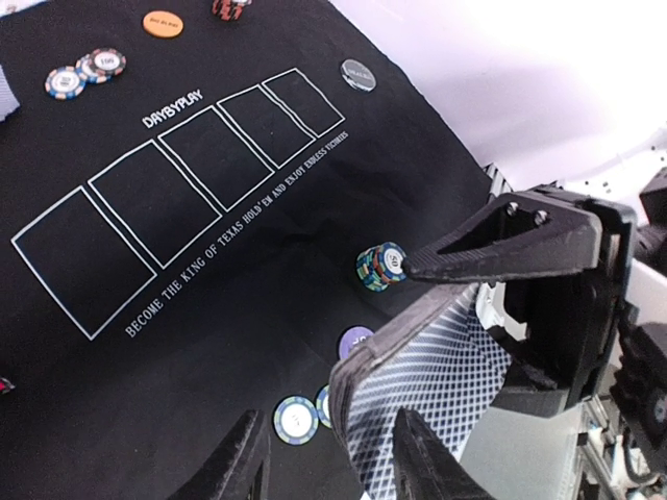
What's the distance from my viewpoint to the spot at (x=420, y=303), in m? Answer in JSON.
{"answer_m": 0.114}
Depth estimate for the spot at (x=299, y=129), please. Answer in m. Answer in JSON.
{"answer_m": 0.382}
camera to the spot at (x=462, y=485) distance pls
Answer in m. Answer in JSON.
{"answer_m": 0.055}
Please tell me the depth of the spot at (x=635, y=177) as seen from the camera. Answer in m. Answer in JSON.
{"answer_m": 0.336}
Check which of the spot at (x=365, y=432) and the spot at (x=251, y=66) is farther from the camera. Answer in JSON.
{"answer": "spot at (x=251, y=66)"}
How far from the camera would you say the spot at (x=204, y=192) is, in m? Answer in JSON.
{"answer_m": 0.289}
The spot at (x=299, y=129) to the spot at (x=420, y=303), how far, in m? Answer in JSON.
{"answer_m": 0.313}
